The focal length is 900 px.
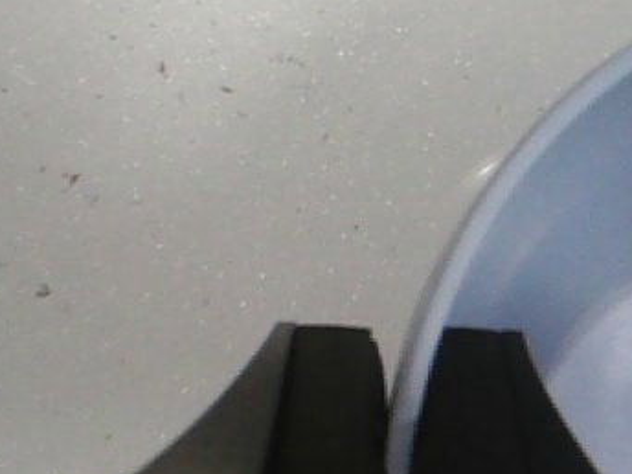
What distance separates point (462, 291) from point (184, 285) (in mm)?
67

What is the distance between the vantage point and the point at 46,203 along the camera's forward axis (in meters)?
0.18

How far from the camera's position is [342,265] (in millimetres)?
180

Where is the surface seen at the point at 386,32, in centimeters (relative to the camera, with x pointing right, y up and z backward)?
(1.4, 4.1, -17.9)

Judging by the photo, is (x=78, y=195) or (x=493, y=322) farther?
(x=78, y=195)

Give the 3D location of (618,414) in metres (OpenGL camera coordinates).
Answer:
(0.056, -0.033, -0.165)

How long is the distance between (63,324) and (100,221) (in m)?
0.02

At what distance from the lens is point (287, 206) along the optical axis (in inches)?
7.11

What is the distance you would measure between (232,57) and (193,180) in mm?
26

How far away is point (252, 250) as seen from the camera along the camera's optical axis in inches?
7.13

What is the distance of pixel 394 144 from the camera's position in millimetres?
179

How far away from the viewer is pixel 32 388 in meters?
0.18

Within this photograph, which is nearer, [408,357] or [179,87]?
[408,357]

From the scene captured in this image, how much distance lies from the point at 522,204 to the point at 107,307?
0.289ft

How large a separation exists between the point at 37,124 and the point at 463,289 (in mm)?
96

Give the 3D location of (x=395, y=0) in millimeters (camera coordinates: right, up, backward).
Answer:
(16, 48, -179)

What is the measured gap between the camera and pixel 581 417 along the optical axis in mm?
165

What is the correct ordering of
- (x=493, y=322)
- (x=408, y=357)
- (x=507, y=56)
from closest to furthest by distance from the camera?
(x=408, y=357), (x=493, y=322), (x=507, y=56)

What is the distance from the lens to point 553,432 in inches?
3.66

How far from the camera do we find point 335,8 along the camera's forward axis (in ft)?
0.59

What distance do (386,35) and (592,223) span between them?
0.06m

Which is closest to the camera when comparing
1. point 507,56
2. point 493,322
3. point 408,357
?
point 408,357
